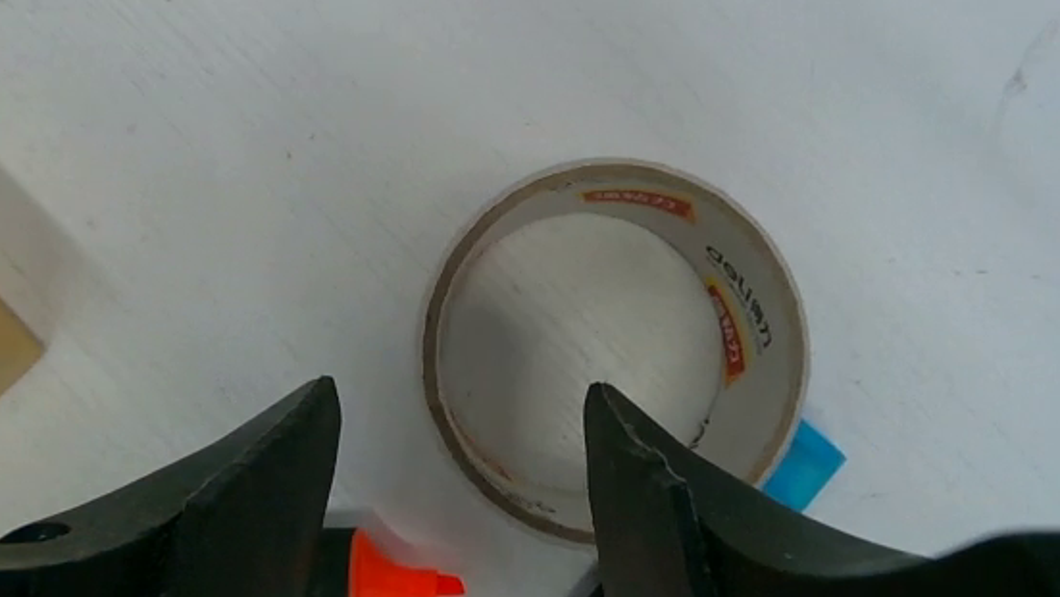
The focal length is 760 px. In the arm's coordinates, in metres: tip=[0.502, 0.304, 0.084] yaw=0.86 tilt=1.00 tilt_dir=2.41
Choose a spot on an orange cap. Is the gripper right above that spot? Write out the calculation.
Orange cap: at (381, 582)
Where the gripper would land: (459, 399)
Error right in the image ≈ -0.019 m
Error up in the image ≈ -0.045 m
Image right, in the arm's axes = (cos(yaw), sin(yaw)) = (cos(0.86), sin(0.86)) = (0.652, 0.758)
Image up, in the arm's axes = (-sin(yaw), cos(yaw)) = (-0.758, 0.652)
Move = error right × image right + error up × image up = -0.019 × (0.652, 0.758) + (-0.045) × (-0.758, 0.652) = (0.022, -0.044) m
Goal = tip + move = (0.502, 0.304) + (0.022, -0.044) = (0.524, 0.260) m
Length of the move = √(0.022² + (-0.044)²) = 0.049 m
Lined up (within 0.02 m)? 0.049 ≥ 0.02, so no
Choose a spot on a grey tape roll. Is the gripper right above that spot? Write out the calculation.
Grey tape roll: at (745, 434)
Where the gripper would land: (459, 399)
Error right in the image ≈ 0.065 m
Error up in the image ≈ -0.007 m
Image right, in the arm's axes = (cos(yaw), sin(yaw)) = (cos(0.86), sin(0.86)) = (0.652, 0.758)
Image up, in the arm's axes = (-sin(yaw), cos(yaw)) = (-0.758, 0.652)
Move = error right × image right + error up × image up = 0.065 × (0.652, 0.758) + (-0.007) × (-0.758, 0.652) = (0.048, 0.045) m
Goal = tip + move = (0.502, 0.304) + (0.048, 0.045) = (0.550, 0.349) m
Length of the move = √(0.048² + 0.045²) = 0.066 m
Lined up (within 0.02 m)? 0.066 ≥ 0.02, so no
